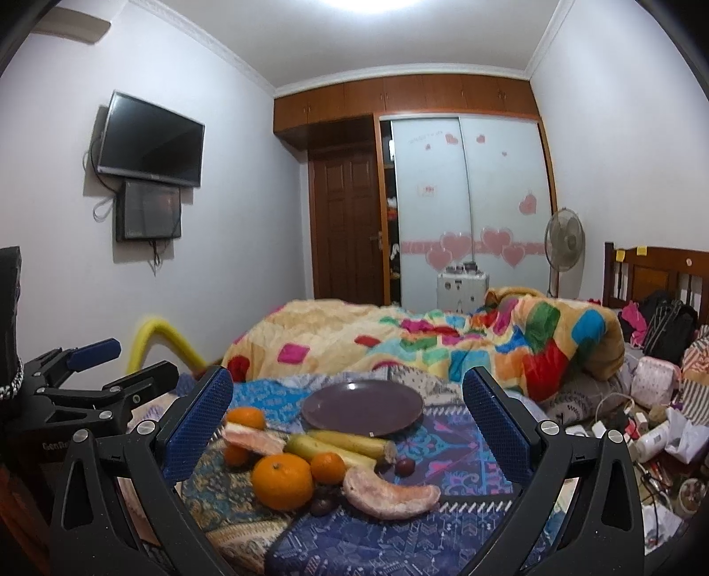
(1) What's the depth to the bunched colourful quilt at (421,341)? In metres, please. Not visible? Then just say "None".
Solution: 0.85 m
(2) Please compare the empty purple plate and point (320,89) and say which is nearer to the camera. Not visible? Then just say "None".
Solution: The empty purple plate
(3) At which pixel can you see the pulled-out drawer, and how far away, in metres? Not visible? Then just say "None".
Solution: None
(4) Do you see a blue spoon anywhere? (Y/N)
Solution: N
